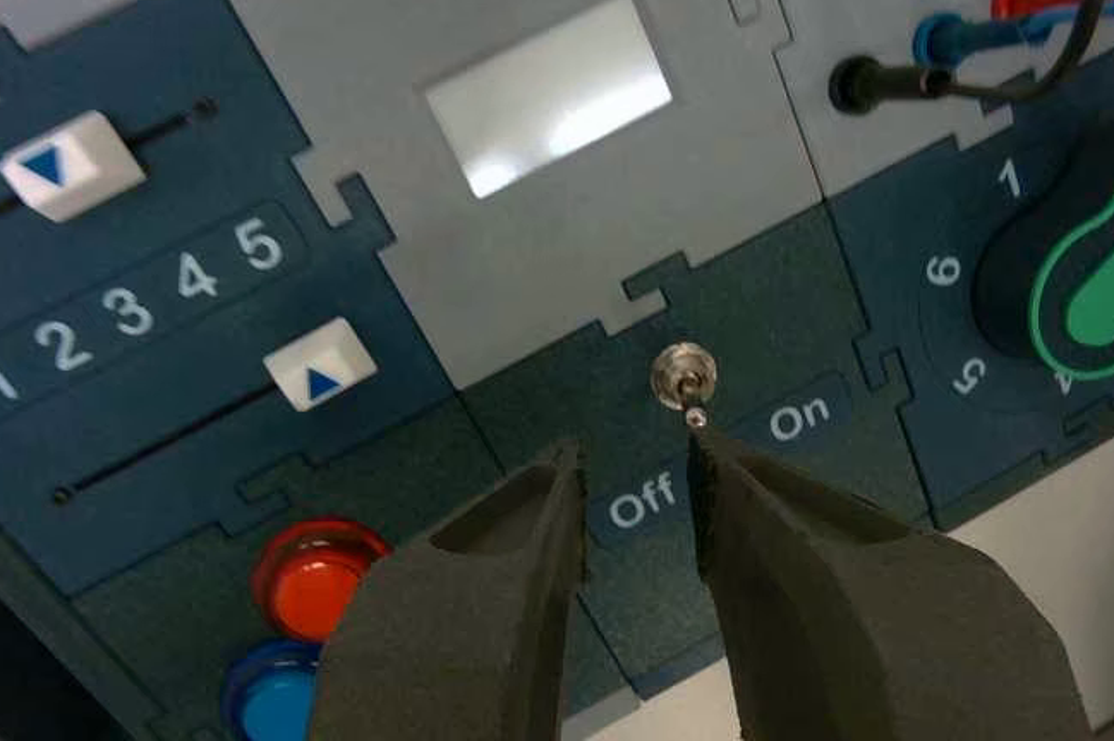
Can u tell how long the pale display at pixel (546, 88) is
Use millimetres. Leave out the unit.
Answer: 49
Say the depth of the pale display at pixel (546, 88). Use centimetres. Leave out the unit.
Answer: 15.9
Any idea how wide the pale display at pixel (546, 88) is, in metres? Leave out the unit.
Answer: 0.026
